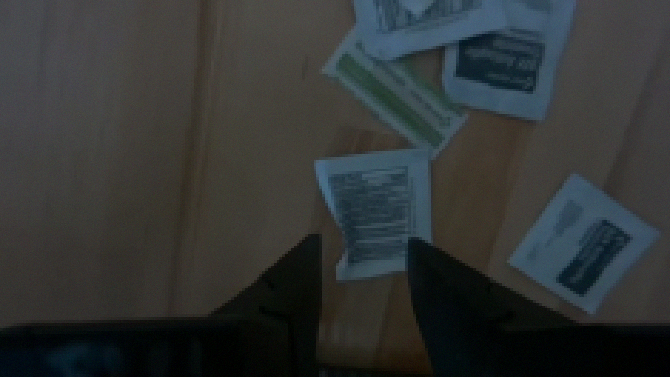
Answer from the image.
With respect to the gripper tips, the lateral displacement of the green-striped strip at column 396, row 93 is 1.4 cm right.
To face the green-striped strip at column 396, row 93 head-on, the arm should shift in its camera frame up.
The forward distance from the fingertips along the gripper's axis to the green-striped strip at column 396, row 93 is 4.9 cm.
